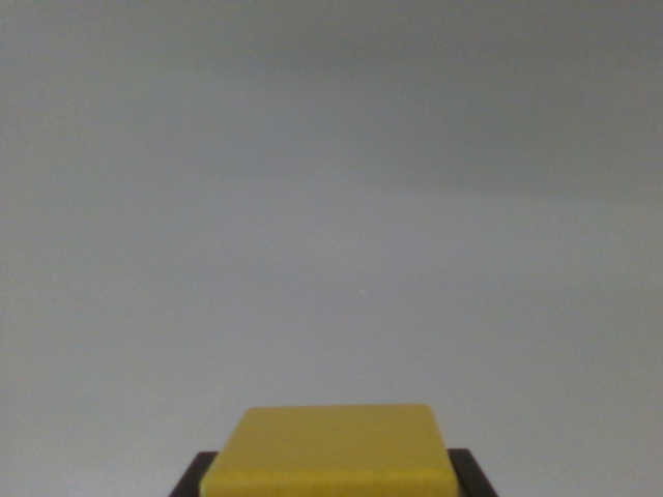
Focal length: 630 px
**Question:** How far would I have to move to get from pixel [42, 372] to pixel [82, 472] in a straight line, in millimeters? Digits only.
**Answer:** 63

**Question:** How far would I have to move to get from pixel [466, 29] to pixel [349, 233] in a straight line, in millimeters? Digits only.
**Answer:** 130

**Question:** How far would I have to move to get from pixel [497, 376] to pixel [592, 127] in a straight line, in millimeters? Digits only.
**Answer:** 146

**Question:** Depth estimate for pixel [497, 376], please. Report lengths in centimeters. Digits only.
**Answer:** 35.6

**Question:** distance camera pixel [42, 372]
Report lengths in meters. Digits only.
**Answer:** 0.370

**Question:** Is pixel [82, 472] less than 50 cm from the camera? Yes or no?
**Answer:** yes

